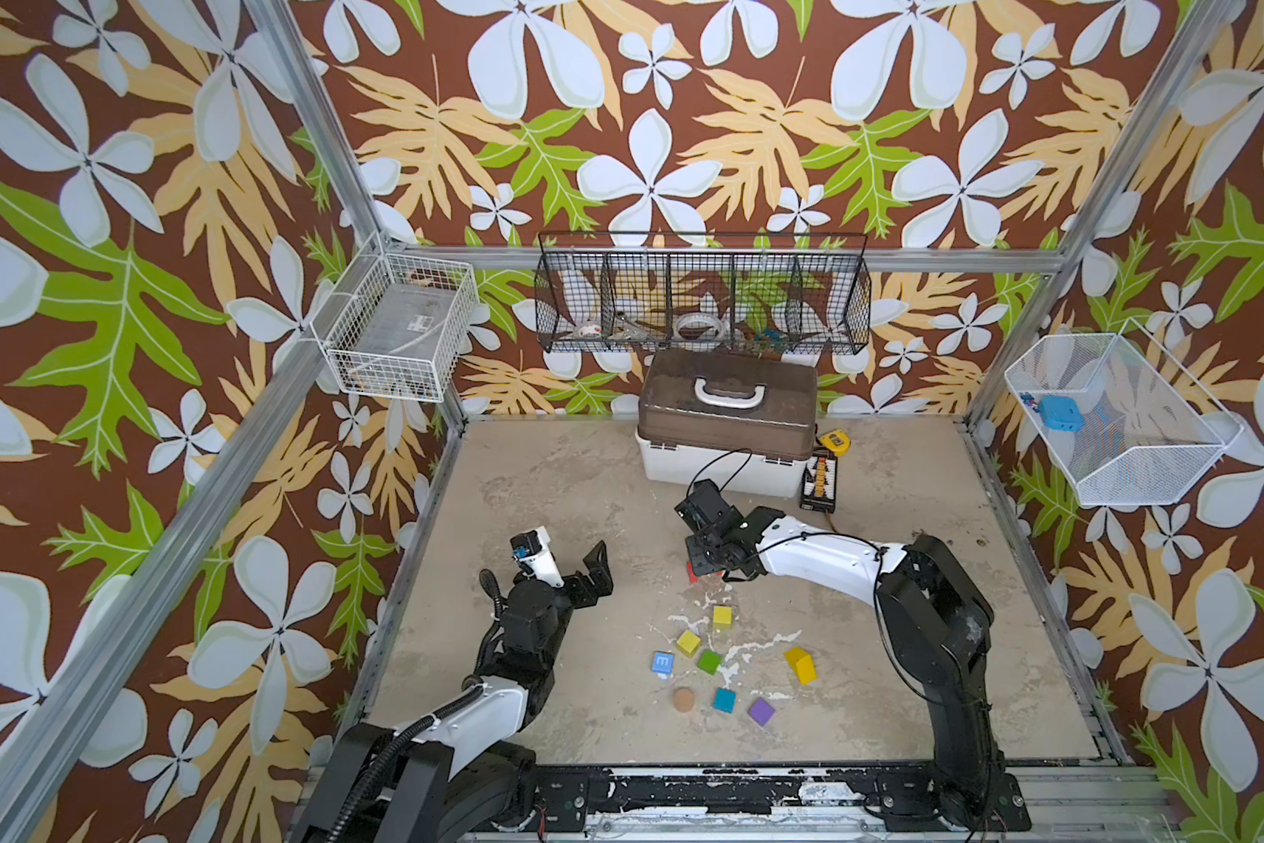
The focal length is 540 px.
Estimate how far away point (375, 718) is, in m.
0.838
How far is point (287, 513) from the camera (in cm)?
73.9
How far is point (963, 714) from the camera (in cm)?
56.9
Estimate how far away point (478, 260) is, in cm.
93.5
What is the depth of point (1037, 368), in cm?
105.9
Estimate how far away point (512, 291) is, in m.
1.016
